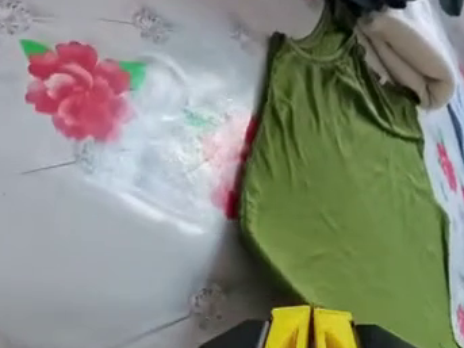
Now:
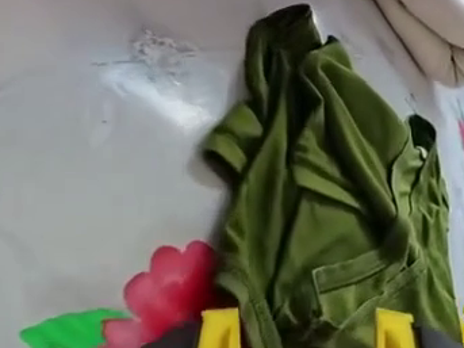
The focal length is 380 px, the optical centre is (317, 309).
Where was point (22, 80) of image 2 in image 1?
[192, 28]
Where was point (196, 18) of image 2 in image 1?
[261, 28]
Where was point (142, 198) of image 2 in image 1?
[235, 89]
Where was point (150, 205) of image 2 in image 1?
[238, 93]
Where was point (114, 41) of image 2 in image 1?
[227, 27]
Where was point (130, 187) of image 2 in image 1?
[230, 83]
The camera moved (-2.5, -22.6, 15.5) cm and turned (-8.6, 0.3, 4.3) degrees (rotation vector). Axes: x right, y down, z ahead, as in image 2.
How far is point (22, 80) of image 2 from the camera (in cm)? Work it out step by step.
In image 1: (192, 28)
Lens distortion: too large to triangulate
Depth ≈ 12.0 cm
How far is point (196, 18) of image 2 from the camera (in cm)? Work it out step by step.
In image 1: (261, 28)
Lens distortion: too large to triangulate
Depth ≈ 20.2 cm
